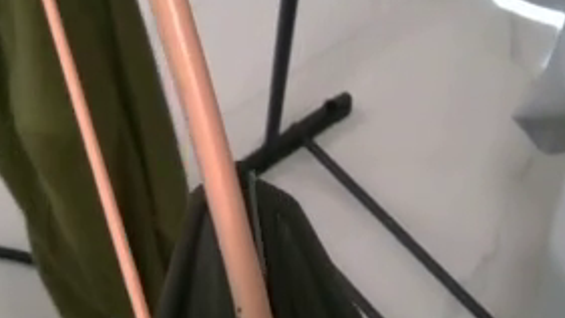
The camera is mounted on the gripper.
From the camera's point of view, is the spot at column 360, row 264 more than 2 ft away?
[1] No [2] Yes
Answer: 2
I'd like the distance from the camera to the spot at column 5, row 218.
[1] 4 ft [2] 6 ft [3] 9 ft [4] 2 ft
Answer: 1
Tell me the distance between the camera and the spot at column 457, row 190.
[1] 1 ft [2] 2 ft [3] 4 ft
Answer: 3
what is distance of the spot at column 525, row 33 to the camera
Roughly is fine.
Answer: 5 ft
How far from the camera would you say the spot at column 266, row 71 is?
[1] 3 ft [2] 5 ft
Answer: 2
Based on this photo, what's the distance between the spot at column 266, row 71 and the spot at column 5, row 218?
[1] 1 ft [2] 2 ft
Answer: 2
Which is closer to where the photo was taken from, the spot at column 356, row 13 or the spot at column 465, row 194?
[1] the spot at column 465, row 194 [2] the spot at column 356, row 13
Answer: 1
